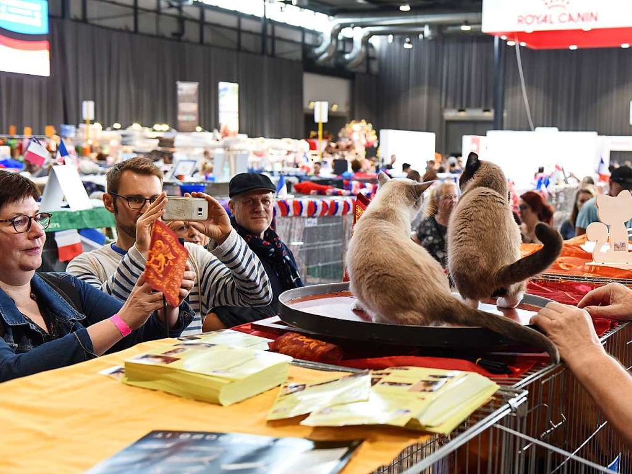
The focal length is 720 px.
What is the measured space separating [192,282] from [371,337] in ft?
1.97

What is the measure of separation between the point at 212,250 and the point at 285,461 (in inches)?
64.3

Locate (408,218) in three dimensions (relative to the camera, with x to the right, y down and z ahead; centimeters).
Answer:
(20, -4, 156)

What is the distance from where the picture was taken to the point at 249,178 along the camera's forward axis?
3.27 meters

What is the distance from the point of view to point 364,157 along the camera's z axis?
1812cm

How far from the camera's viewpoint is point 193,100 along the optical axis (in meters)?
20.3

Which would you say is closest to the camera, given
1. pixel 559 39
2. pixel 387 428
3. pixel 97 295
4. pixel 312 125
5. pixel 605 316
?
pixel 387 428

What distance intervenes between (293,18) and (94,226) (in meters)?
21.1

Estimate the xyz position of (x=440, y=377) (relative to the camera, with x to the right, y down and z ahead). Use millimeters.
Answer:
(188, 212, 1091)

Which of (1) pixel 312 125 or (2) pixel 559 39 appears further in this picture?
(1) pixel 312 125

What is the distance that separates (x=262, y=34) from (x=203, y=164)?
45.5 feet

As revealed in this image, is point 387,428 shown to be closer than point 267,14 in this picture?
Yes

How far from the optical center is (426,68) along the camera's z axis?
27.6 m

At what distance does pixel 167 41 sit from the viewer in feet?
65.8

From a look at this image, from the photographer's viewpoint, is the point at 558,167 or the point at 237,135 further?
the point at 237,135

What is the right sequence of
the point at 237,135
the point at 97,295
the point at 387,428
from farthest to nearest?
the point at 237,135, the point at 97,295, the point at 387,428

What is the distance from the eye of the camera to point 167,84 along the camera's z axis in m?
20.0

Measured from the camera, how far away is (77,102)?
57.8 ft

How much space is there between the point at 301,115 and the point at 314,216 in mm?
19323

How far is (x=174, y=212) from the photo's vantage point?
74.2 inches

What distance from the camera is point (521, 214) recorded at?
18.3 feet

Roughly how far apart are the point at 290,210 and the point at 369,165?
11155 mm

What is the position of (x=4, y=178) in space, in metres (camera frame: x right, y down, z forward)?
(-0.84, -0.16, 1.94)
